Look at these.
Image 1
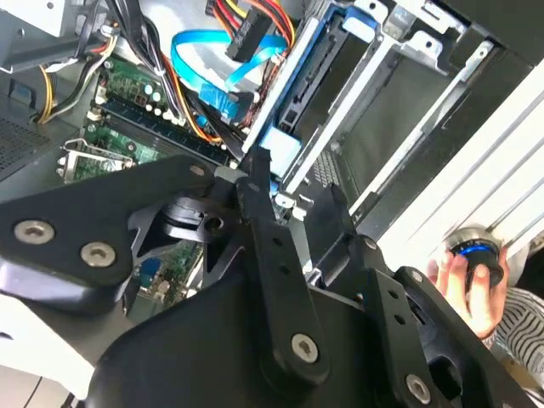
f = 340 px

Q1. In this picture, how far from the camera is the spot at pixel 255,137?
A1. Roughly 0.215m.

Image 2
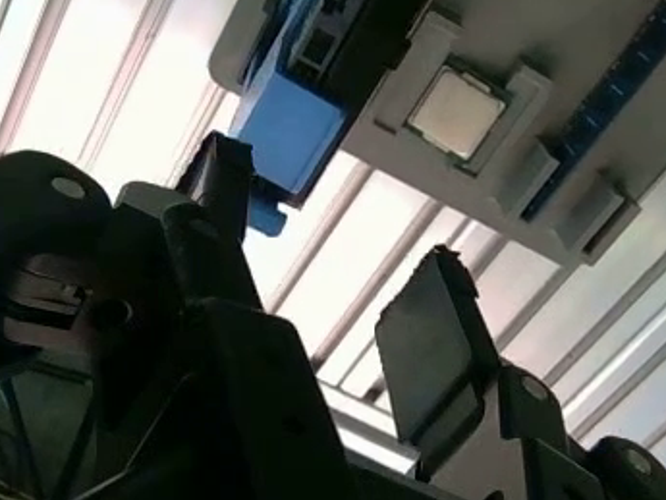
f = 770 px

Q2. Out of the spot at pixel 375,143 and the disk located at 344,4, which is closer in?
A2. The disk located at 344,4.

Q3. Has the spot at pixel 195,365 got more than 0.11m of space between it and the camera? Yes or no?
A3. No.

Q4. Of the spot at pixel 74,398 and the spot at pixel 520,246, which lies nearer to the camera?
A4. The spot at pixel 520,246.

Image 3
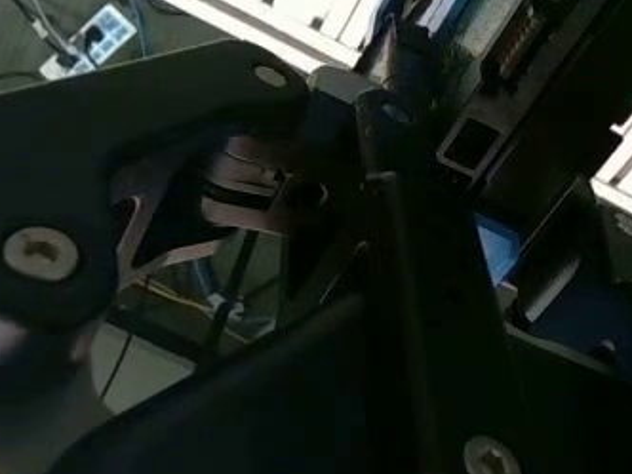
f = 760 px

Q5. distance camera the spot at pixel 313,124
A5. Roughly 0.113m.

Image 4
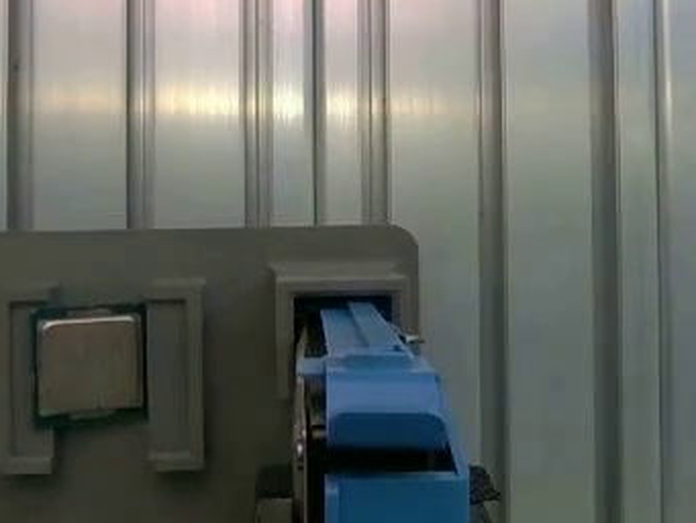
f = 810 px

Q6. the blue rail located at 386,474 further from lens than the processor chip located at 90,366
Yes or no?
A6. No.

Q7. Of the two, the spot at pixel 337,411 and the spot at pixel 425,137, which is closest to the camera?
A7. The spot at pixel 337,411.

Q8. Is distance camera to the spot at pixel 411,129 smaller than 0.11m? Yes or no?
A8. No.

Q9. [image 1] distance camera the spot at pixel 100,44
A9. Roughly 0.287m.

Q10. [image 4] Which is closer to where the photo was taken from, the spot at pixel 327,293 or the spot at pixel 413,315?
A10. The spot at pixel 327,293.

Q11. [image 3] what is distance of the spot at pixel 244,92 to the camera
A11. Roughly 0.105m.

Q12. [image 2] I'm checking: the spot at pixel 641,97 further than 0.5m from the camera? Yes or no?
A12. No.

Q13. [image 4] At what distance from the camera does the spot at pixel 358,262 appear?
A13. Roughly 0.263m.

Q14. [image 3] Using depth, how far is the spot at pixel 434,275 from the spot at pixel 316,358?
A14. Roughly 0.016m.

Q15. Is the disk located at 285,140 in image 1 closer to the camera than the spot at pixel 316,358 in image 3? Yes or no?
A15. No.

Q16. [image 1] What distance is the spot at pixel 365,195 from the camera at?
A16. Roughly 0.210m.

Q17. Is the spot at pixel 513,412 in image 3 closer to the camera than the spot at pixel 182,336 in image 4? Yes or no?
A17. Yes.

